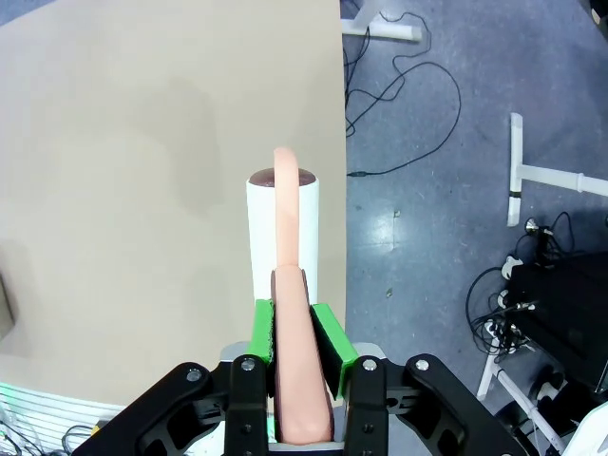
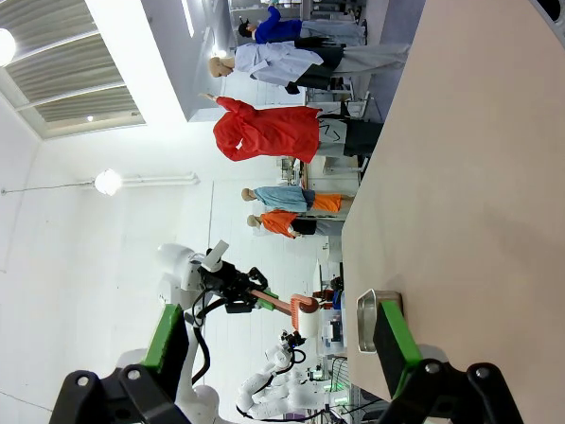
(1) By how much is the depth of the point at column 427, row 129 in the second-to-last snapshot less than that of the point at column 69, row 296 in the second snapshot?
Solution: 3002 mm
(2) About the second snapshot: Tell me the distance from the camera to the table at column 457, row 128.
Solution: 397 mm
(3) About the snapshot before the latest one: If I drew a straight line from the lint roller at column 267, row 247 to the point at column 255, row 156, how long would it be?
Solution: 215 mm
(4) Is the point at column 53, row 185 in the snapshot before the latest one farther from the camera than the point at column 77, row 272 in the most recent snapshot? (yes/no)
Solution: no
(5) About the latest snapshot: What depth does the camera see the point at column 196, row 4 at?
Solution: 3977 mm
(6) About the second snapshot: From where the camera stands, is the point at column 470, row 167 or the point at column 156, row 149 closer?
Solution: the point at column 470, row 167
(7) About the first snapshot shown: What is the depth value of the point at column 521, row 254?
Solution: 1357 mm
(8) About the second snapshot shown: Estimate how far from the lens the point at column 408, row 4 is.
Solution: 2574 mm
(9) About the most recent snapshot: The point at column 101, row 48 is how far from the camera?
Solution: 3479 mm
